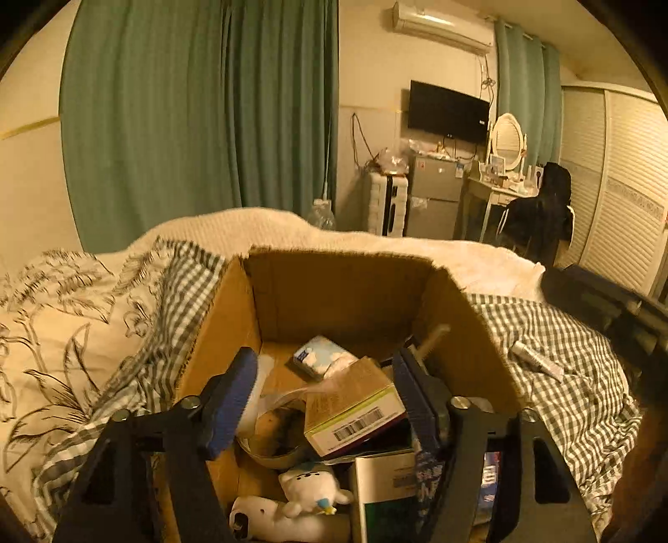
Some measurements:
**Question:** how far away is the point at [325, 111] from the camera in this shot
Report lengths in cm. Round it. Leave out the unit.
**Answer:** 171

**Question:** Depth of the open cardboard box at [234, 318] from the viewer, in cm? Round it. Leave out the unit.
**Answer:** 24

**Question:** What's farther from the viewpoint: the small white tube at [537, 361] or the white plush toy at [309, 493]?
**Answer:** small white tube

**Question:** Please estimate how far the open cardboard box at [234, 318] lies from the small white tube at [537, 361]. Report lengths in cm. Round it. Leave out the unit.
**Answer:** 44

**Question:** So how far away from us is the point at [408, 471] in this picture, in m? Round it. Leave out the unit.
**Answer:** 0.14

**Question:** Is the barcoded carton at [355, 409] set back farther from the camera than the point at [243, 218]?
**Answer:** No

